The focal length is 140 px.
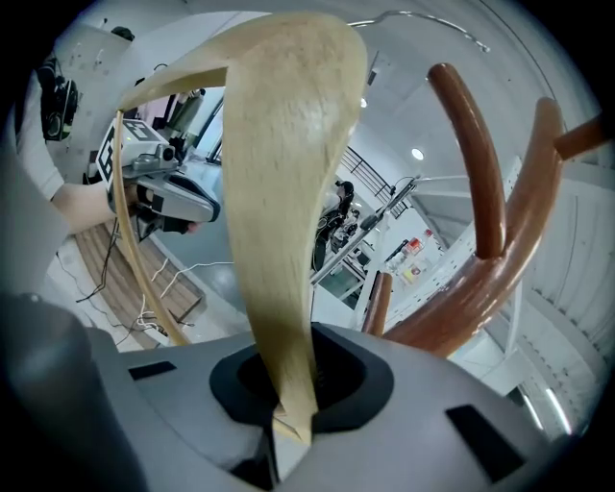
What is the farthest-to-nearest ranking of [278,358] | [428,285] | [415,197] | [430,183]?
[415,197] → [430,183] → [428,285] → [278,358]

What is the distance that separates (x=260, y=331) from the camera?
6.1cm

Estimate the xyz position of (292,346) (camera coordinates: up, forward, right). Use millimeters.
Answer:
(-48, 63, -7)

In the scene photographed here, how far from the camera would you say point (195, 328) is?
1033mm

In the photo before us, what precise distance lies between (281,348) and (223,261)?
5.762ft

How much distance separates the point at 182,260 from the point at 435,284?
1787 mm

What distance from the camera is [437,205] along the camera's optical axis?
0.54 m

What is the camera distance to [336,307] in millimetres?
938

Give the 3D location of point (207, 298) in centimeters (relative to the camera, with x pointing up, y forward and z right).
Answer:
(-48.4, 119.9, -95.4)

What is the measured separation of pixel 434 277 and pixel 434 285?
1.02 inches

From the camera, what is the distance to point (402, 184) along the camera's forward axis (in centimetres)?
67.8

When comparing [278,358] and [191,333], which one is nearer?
[278,358]

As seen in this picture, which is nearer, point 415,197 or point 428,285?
point 428,285

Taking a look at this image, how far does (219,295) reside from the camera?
4.039 ft

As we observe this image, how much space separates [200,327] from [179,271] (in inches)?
22.00

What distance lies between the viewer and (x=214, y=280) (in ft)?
4.29

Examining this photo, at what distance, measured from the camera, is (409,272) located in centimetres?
40.3
